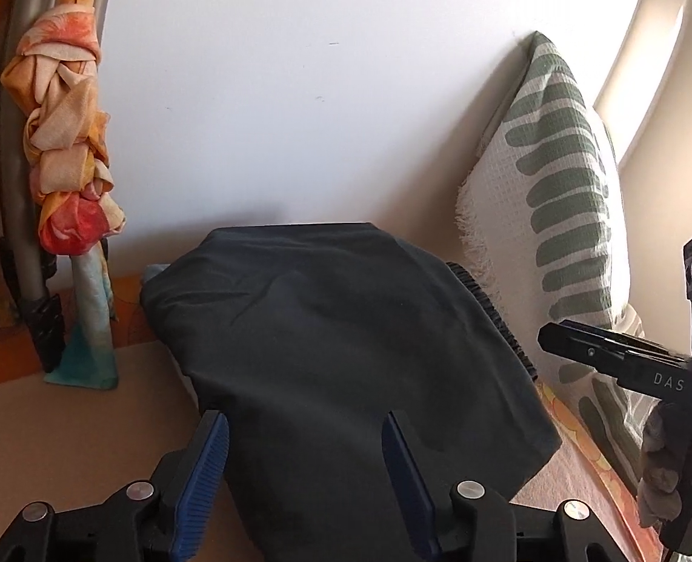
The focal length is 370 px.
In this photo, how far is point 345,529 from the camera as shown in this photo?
0.501ft

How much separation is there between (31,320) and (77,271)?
0.046 m

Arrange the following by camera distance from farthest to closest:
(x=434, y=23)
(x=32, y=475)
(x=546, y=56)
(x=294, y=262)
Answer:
(x=546, y=56) > (x=434, y=23) > (x=294, y=262) > (x=32, y=475)

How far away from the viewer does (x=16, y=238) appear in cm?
13.8

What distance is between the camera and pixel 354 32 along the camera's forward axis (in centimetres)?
28.4

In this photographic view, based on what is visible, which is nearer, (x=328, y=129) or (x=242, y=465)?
(x=242, y=465)

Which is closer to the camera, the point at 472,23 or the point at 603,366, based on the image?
the point at 603,366

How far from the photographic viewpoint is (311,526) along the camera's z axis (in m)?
0.148

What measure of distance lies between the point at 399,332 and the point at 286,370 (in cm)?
9.0

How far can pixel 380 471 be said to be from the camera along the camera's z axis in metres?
0.185

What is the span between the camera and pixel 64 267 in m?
0.235

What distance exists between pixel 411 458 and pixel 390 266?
227mm

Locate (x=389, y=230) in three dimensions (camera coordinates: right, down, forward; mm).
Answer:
(67, -77, 557)

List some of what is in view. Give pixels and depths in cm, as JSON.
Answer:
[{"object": "black pants", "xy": [343, 368], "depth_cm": 23.1}, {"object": "knotted orange scarf", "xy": [67, 162], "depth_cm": 12.3}]

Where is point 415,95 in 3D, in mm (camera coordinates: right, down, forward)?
(85, -215, 390)

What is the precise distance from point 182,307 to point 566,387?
0.508 m

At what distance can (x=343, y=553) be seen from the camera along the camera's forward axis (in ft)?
0.466

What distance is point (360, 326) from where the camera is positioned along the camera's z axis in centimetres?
25.9
